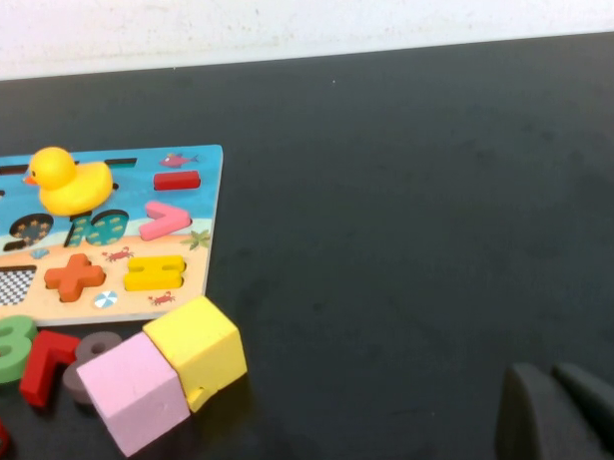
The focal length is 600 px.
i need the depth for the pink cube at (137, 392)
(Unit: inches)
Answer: 10.6in
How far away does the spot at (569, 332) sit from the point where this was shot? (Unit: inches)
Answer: 13.4in
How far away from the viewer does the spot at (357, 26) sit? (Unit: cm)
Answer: 57.4cm
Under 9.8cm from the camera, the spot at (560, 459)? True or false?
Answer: True
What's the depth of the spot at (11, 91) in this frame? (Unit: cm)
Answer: 55.8cm
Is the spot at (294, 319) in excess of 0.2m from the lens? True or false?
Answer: True
